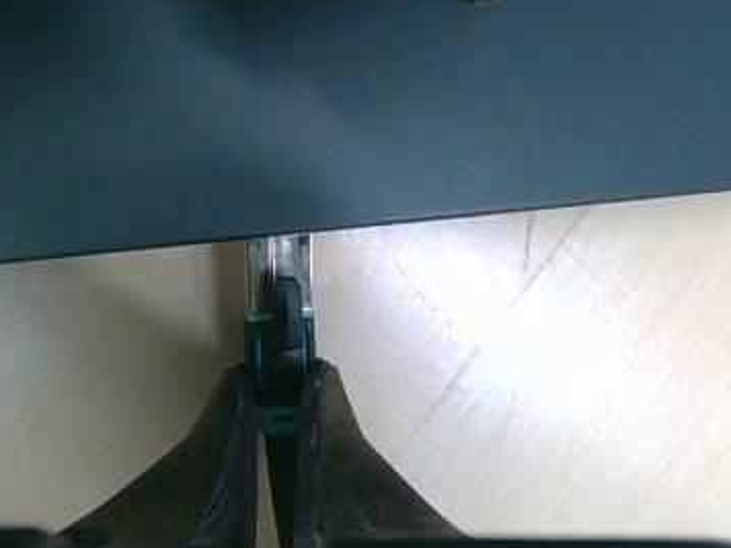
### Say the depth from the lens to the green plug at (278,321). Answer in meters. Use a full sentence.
Along the camera's viewing axis, the green plug at (278,321) is 0.139 metres out.

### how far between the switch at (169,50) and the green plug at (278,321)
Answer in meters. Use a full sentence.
The real-world distance between the switch at (169,50) and the green plug at (278,321) is approximately 0.049 metres.

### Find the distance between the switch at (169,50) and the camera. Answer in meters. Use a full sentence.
The distance between the lens and the switch at (169,50) is 0.115 metres.

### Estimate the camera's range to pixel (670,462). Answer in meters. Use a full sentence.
The range from the camera to pixel (670,462) is 0.180 metres.

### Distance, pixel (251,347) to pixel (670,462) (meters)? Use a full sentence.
The direct distance between pixel (251,347) and pixel (670,462) works out to 0.098 metres.

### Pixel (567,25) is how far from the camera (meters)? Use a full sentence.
From the viewpoint of this photo, pixel (567,25) is 0.132 metres away.

